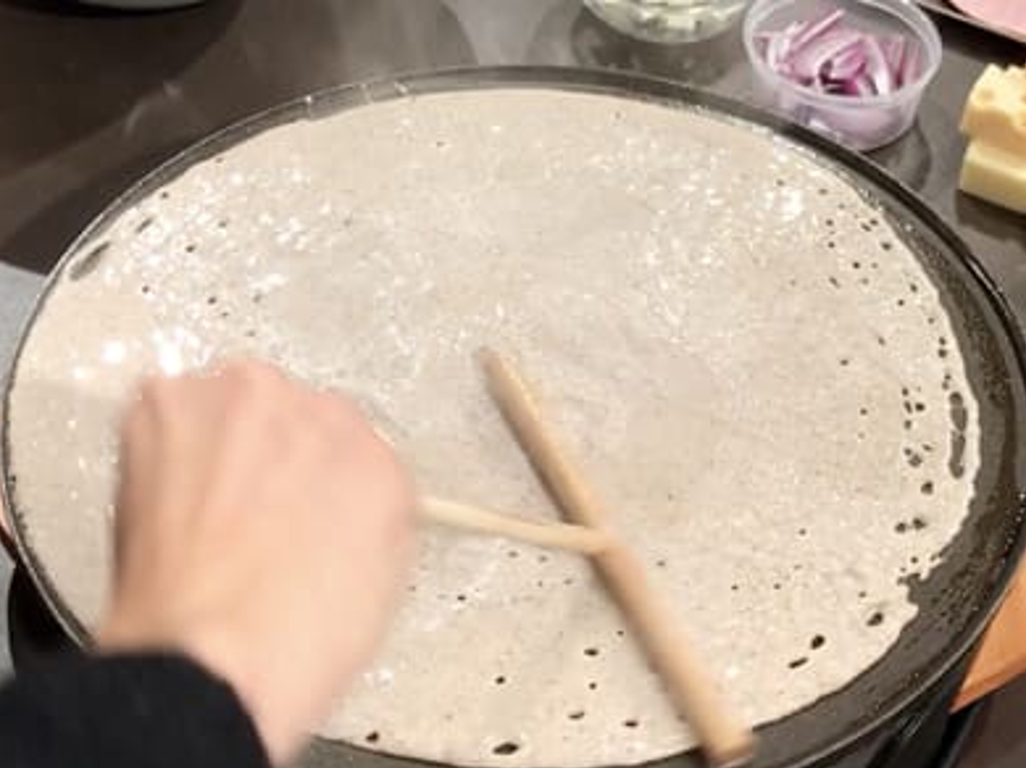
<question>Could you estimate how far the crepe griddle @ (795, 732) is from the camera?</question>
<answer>82 cm</answer>
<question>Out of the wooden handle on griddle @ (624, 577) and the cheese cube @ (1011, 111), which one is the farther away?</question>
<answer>the cheese cube</answer>
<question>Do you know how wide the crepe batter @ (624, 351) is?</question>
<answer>35 cm</answer>
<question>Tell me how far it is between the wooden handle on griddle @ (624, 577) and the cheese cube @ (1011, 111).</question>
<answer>43 cm</answer>
